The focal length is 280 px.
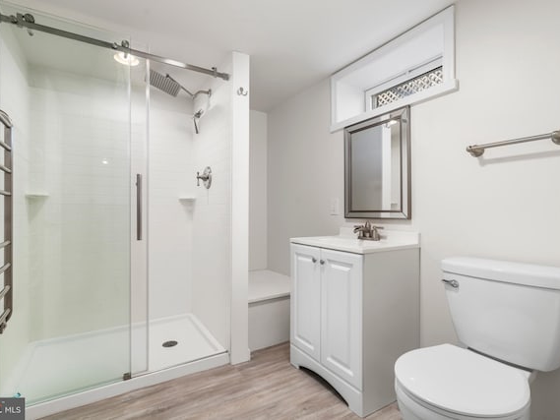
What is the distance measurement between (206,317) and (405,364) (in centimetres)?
177

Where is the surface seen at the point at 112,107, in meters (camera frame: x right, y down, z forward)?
(-1.04, -0.63, 1.73)

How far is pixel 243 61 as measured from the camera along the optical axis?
2038 millimetres

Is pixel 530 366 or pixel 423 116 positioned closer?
pixel 530 366

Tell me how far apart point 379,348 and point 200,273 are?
1663 millimetres

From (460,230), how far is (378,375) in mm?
890

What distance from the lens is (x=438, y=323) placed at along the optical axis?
5.40ft

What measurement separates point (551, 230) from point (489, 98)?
2.25ft

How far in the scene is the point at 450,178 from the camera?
5.29 feet

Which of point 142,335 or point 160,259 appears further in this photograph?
point 160,259

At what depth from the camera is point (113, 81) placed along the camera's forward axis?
5.74 feet

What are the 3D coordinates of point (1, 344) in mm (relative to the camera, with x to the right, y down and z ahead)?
(-1439, 696, 1428)

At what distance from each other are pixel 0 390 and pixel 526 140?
109 inches

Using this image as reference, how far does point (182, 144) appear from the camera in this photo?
9.11ft

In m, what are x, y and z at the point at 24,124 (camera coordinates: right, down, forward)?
(-1.49, -0.50, 1.61)

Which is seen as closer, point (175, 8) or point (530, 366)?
point (530, 366)

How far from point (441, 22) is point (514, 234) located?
1211 mm

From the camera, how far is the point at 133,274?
240 centimetres

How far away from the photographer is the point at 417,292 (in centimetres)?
172

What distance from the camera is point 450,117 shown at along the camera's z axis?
1610 mm

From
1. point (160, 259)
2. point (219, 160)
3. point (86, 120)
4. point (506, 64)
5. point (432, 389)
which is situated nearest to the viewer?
point (432, 389)

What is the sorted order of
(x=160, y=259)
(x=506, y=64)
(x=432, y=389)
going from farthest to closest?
(x=160, y=259), (x=506, y=64), (x=432, y=389)

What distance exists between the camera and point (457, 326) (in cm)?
139
